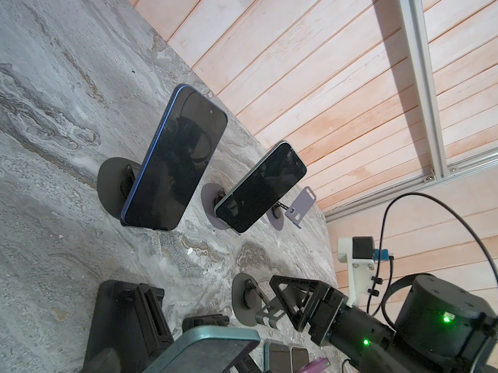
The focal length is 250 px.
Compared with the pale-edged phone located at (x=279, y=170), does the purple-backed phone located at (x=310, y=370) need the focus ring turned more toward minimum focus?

yes

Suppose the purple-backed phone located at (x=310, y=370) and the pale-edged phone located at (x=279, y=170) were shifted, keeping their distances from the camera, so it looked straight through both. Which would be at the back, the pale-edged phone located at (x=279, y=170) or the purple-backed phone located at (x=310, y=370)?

the pale-edged phone

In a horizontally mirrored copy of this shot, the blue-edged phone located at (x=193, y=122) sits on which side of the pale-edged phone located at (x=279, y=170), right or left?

right

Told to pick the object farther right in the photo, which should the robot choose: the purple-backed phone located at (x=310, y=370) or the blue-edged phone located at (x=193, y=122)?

the purple-backed phone

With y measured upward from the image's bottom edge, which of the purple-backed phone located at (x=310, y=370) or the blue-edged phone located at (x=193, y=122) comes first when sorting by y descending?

the blue-edged phone

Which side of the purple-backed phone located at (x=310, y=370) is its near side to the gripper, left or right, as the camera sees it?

left

